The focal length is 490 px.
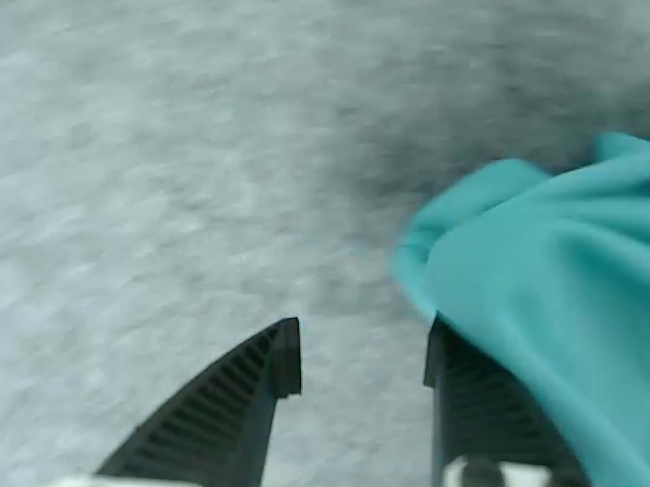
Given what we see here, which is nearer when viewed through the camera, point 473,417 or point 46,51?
point 473,417

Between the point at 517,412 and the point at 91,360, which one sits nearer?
the point at 517,412

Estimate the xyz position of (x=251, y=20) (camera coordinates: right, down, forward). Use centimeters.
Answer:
(-2.4, -7.3, 16.3)

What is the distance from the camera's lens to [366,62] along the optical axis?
0.16 m

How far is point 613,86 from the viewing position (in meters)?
0.16

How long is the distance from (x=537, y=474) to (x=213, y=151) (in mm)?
139

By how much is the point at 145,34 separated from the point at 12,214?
8.2 cm

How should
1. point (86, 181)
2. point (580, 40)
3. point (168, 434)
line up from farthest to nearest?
point (86, 181)
point (580, 40)
point (168, 434)

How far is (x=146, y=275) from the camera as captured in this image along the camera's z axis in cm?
18.2

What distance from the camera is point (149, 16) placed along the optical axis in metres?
0.17

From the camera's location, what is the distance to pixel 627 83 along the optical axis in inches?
6.22

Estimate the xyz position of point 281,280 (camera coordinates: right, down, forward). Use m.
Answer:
(-0.016, 0.014, 0.179)

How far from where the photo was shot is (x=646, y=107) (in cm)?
15.9

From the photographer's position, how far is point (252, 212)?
0.18 metres

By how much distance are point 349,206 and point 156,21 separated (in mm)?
89

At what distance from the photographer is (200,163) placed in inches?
6.84

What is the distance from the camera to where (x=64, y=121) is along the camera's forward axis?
174mm

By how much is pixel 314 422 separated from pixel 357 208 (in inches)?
3.31

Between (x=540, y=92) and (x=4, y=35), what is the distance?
7.15 inches

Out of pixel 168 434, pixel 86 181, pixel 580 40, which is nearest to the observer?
pixel 168 434

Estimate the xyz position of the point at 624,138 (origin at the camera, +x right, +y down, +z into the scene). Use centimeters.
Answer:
(9.5, -3.3, 15.7)

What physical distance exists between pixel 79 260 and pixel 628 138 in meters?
0.19

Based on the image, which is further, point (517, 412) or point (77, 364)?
point (77, 364)
